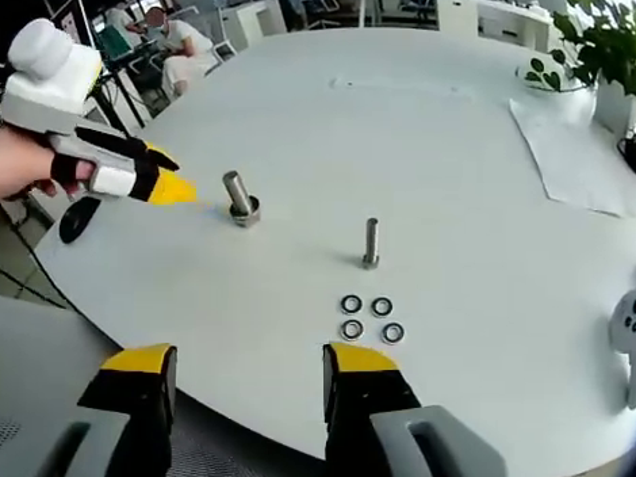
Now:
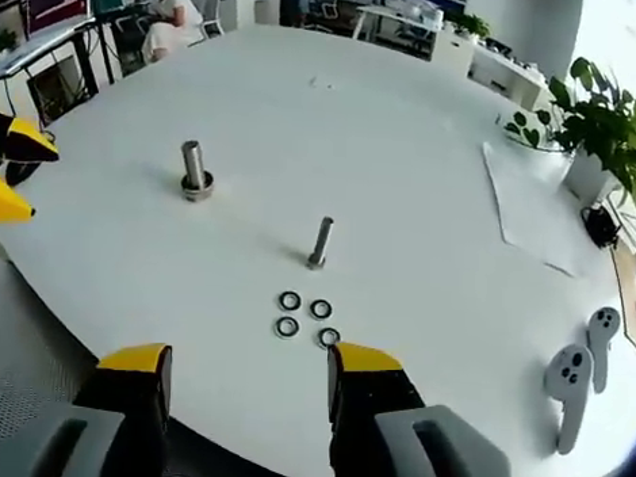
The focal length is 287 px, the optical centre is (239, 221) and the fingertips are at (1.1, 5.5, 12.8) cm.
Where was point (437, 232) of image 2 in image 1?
[482, 206]
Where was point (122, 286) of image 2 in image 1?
[190, 318]
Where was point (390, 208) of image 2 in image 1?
[432, 192]
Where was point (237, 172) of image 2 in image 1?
[280, 191]
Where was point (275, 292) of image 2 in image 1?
[336, 298]
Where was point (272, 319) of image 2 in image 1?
[337, 324]
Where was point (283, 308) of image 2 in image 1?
[346, 312]
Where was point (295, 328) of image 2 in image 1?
[360, 329]
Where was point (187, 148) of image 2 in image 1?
[228, 178]
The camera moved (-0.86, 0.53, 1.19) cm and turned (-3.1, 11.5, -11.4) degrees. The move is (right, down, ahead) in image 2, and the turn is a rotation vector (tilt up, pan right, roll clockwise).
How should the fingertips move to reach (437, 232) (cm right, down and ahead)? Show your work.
Match in image 1: (482, 206)
Lens distortion: too large to triangulate
Estimated depth: about 27.5 cm
Right of the camera: about 23.1 cm
Down from the camera: about 1.3 cm
Offset = (right, down, depth) - fingertips = (23.1, 1.3, 27.5) - (1.1, 5.5, 12.8) = (22.0, -4.2, 14.7) cm
Between the fingers? no
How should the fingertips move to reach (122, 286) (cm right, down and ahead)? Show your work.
Match in image 1: (190, 318)
Lens distortion: too large to triangulate
Estimated depth: about 25.2 cm
Right of the camera: about -11.1 cm
Down from the camera: about 6.2 cm
Offset = (right, down, depth) - fingertips = (-11.1, 6.2, 25.2) - (1.1, 5.5, 12.8) = (-12.2, 0.7, 12.4) cm
Between the fingers? no
